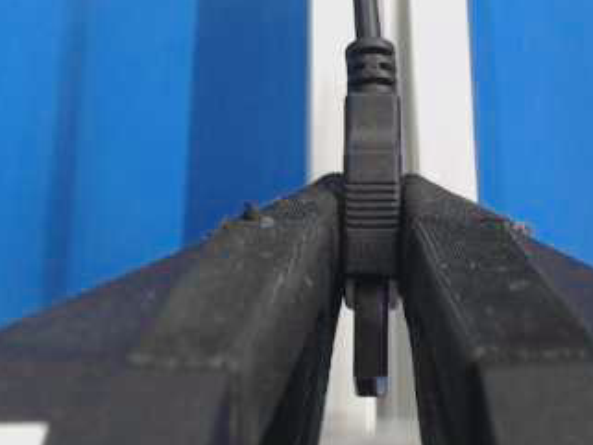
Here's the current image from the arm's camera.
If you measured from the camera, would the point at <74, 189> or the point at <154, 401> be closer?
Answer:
the point at <154, 401>
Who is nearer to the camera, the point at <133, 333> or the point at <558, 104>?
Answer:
the point at <133, 333>
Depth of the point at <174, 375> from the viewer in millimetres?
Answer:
around 73 millimetres
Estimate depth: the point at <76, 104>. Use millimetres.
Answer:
around 240 millimetres
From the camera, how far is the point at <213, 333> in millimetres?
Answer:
around 82 millimetres
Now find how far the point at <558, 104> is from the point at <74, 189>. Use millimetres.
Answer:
around 101 millimetres
